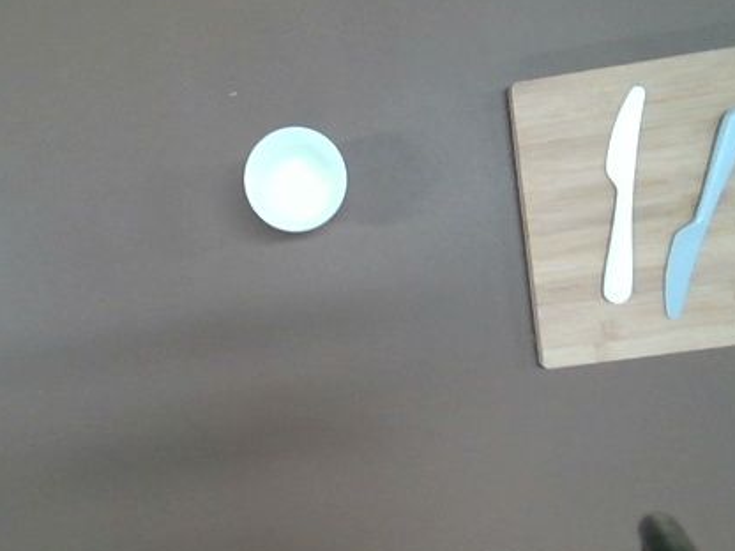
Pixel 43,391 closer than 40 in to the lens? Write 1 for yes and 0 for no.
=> 1
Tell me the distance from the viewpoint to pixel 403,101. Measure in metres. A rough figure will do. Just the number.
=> 0.59
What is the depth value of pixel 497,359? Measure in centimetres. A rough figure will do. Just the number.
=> 60
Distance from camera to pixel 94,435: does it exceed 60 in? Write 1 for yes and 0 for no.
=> 0
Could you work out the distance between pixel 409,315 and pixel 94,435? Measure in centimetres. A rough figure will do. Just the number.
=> 31
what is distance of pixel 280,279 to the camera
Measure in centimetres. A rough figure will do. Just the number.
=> 60
